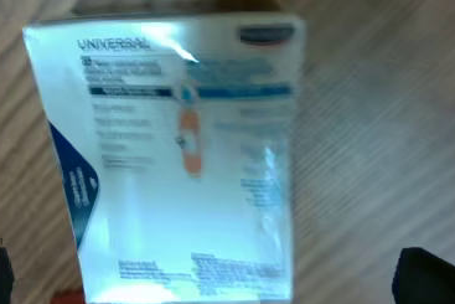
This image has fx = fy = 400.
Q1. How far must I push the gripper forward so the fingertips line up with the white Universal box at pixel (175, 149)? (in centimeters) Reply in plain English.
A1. It's 4 cm.

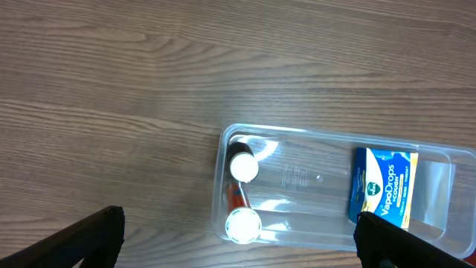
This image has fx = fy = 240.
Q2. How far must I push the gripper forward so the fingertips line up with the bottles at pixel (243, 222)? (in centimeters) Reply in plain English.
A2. It's 6 cm.

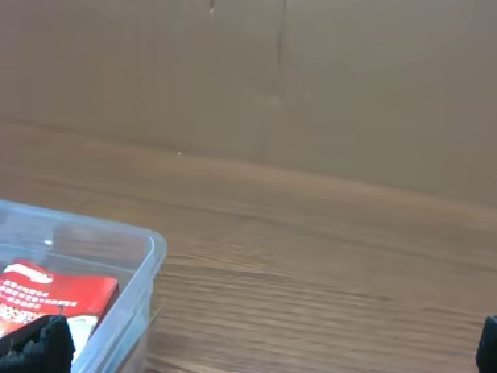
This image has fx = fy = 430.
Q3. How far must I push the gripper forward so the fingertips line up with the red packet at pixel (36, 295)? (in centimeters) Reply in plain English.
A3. It's 13 cm.

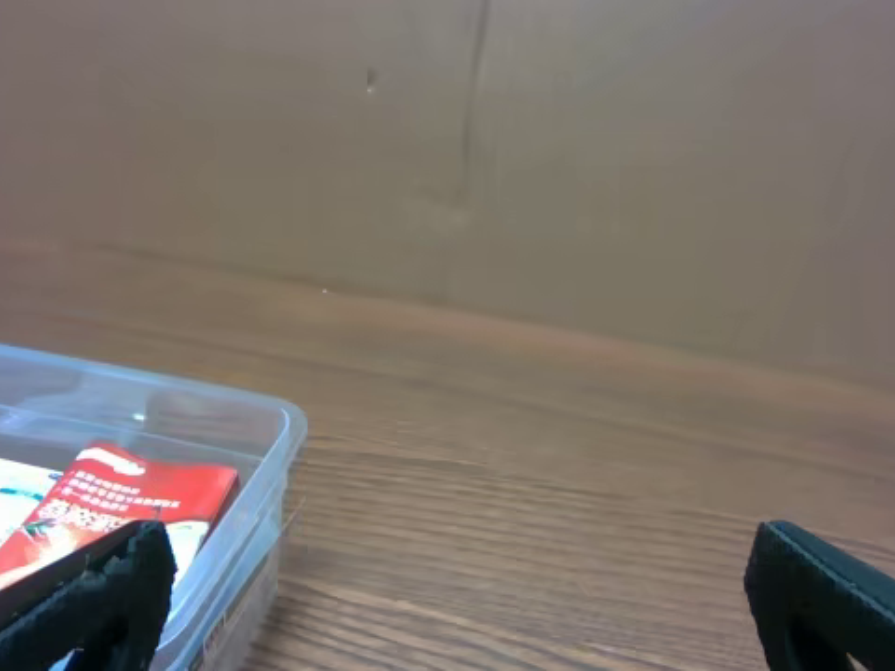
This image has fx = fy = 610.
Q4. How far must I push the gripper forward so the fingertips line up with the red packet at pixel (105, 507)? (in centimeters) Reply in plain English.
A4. It's 12 cm.

